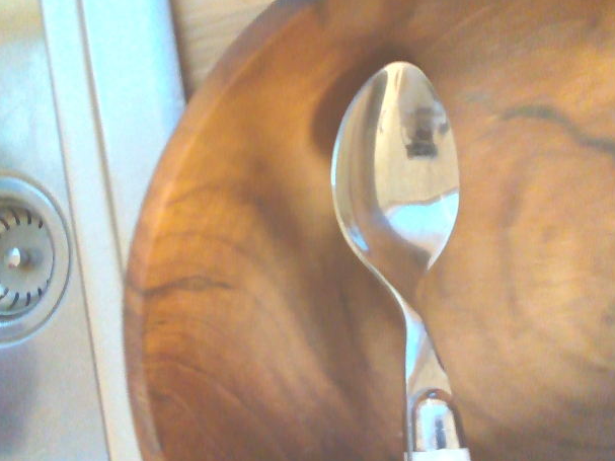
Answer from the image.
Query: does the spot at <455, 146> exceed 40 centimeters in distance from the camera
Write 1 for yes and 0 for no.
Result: 0
